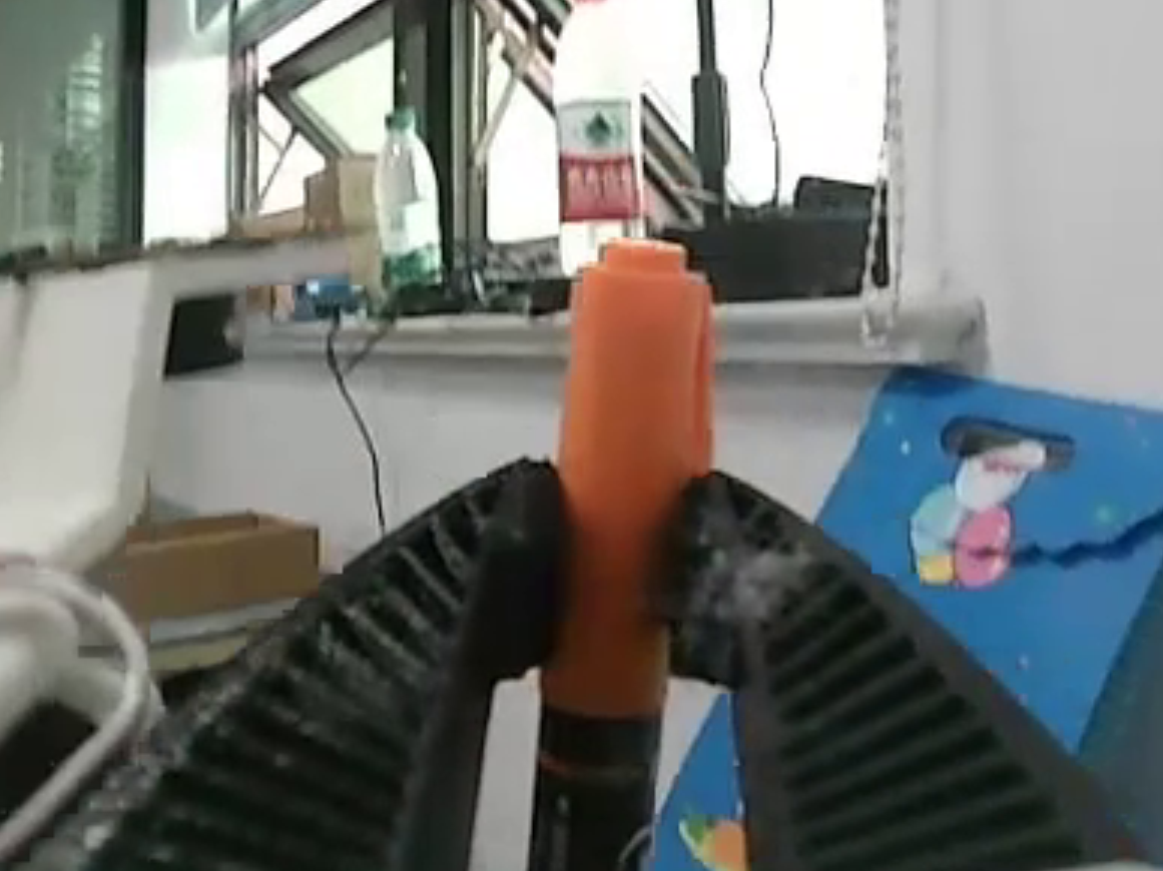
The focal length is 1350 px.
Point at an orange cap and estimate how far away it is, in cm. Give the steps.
Position in the image: (635, 430)
Endpoints: (560, 474), (686, 484)
Size in the image = sqrt((686 - 560)**2 + (484 - 474)**2) = 126 px
True size ~ 1.2 cm
Depth = focal length * true size / size in the image = 1350 * 1.2 / 126 = 12.9 cm
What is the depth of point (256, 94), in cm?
230.5
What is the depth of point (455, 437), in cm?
108.6
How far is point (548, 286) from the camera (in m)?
0.94
